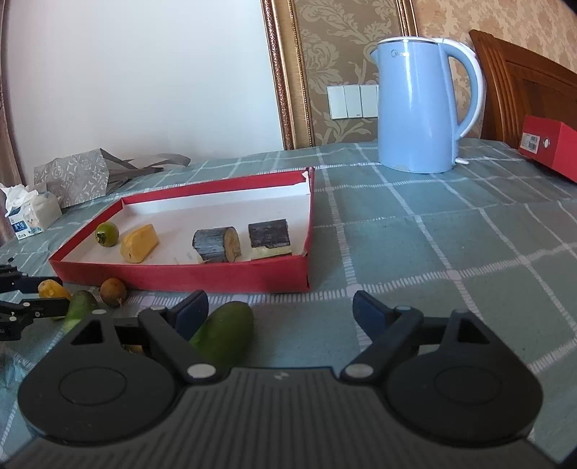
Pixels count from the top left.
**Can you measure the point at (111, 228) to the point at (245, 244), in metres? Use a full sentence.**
The real-world distance between the point at (111, 228) and the point at (245, 244) is approximately 0.19 m.

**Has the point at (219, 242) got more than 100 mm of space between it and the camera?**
Yes

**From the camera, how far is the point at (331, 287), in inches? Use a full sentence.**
The camera is separated from the point at (331, 287) by 8 in.

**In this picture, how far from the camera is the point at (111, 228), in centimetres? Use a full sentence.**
The point at (111, 228) appears at a camera distance of 31 cm.

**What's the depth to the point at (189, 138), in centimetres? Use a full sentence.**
The point at (189, 138) sits 78 cm from the camera.

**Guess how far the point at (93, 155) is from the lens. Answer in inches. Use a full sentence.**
The point at (93, 155) has a depth from the camera of 20 in.

